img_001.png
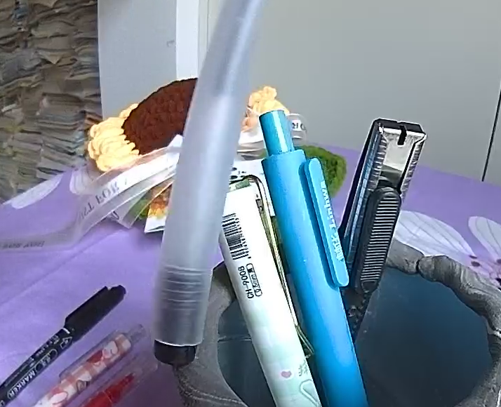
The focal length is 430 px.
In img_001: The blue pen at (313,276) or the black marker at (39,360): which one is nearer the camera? the blue pen
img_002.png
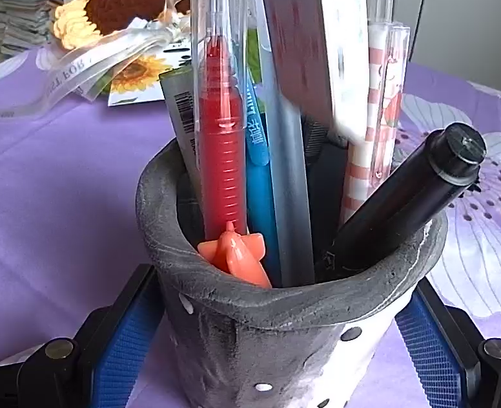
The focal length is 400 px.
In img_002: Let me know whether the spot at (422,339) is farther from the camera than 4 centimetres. yep
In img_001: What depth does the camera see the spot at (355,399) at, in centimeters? about 9.2 centimetres
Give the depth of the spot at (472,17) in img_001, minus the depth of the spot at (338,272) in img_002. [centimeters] 43.7 centimetres
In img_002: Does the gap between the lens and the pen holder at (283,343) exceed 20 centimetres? nope
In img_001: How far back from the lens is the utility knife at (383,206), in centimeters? about 9.3 centimetres
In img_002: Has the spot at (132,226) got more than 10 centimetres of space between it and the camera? yep
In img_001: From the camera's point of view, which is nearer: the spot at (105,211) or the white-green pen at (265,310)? the white-green pen at (265,310)
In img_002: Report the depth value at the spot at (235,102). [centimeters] about 8.1 centimetres
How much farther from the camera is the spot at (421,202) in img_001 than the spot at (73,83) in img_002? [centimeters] 9.1 centimetres
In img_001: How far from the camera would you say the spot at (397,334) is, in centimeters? about 10.3 centimetres
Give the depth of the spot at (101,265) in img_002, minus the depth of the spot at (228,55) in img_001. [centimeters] 11.8 centimetres
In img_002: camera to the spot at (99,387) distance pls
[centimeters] about 7.2 centimetres
